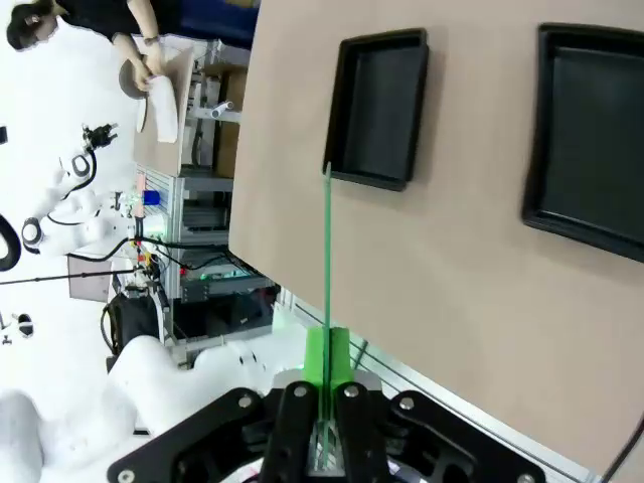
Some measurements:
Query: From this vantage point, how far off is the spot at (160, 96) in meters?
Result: 1.51
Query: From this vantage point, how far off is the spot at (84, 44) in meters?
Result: 2.12
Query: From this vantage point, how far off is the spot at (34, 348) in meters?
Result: 2.16
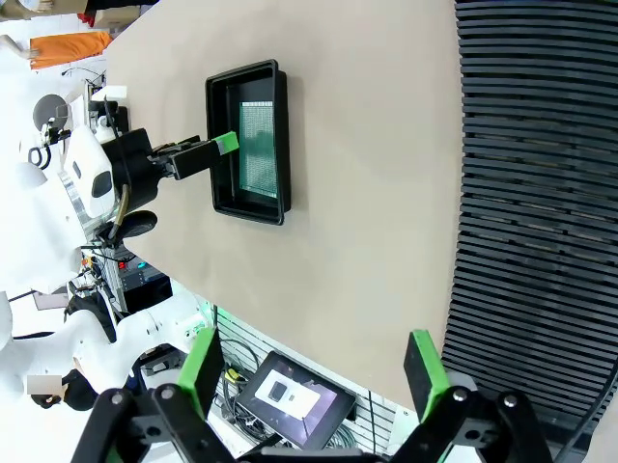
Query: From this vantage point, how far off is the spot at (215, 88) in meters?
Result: 0.43
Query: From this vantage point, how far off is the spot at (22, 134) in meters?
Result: 2.24
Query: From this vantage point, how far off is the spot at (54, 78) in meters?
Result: 2.36
